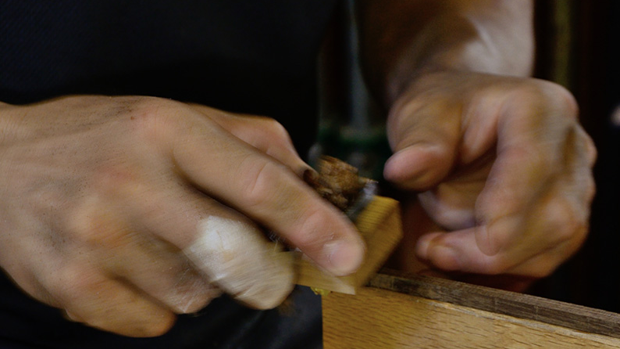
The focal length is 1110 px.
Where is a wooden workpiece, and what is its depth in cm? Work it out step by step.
Position in the image: (377, 249)
Edge pixels: (316, 290), (400, 211)
Span in the image = sqrt((400 - 316)**2 + (290 - 211)**2) = 115 px
True span ~ 5.4 cm
Distance from the camera = focal length * true span / span in the image = 1110 * 5.4 / 115 = 52.1 cm
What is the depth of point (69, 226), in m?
0.48
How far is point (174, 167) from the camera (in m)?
0.47
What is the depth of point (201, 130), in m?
0.47
